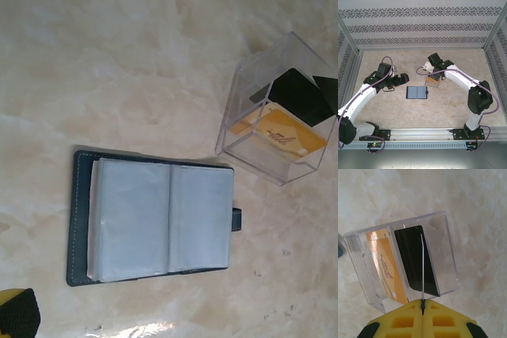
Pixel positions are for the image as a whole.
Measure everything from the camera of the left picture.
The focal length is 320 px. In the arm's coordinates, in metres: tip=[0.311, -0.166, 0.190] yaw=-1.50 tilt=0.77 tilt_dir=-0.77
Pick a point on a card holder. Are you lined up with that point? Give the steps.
Card holder: pixel (152, 221)
Spot straight below the gripper: (53, 240)
Offset right in the picture ≈ 0.076 m
Offset up in the picture ≈ 0.014 m
Picture right, in the arm's axes = (cos(yaw), sin(yaw)) = (cos(-1.50), sin(-1.50)) = (0.071, -0.997)
Picture up, in the arm's axes = (-sin(yaw), cos(yaw)) = (0.997, 0.071)
Move = offset right * picture right + offset up * picture up = 0.076 * (0.071, -0.997) + 0.014 * (0.997, 0.071) = (0.019, -0.075) m
Goal = tip + move = (0.311, -0.166) + (0.019, -0.075) = (0.330, -0.241) m
Distance to move = sqrt(0.019^2 + (-0.075)^2) = 0.077 m
Lined up (within 0.02 m)? 0.077 >= 0.02, so no
